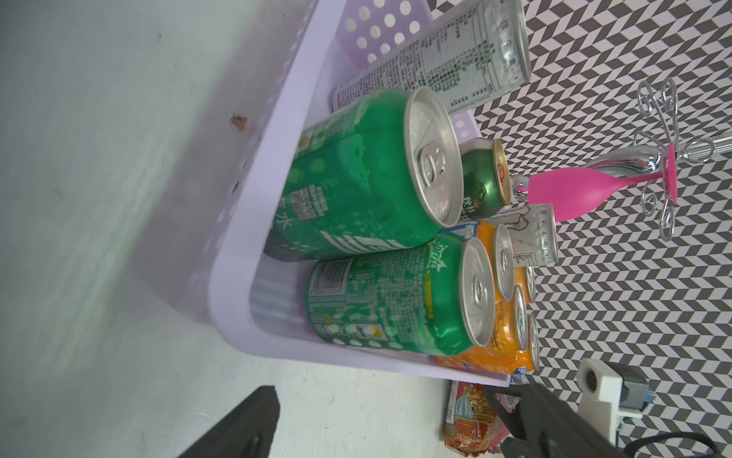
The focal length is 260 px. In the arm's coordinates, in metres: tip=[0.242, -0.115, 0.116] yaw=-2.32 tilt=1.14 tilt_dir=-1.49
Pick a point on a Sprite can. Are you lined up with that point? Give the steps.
Sprite can: pixel (396, 301)
Where the gripper would land, going straight down: (242, 363)
Offset right in the picture ≈ 0.029 m
Offset up in the picture ≈ 0.031 m
Picture right, in the arm's axes = (cos(yaw), sin(yaw)) = (cos(-2.32), sin(-2.32)) = (-0.681, -0.732)
Picture up, in the arm's axes = (-sin(yaw), cos(yaw)) = (0.732, -0.681)
Move = offset right * picture right + offset up * picture up = 0.029 * (-0.681, -0.732) + 0.031 * (0.732, -0.681) = (0.003, -0.042) m
New position = tip + move = (0.242, -0.115) + (0.003, -0.042) = (0.245, -0.157) m
Distance to move = sqrt(0.003^2 + (-0.042)^2) = 0.042 m
Lined up (within 0.02 m)? 0.042 >= 0.02, so no
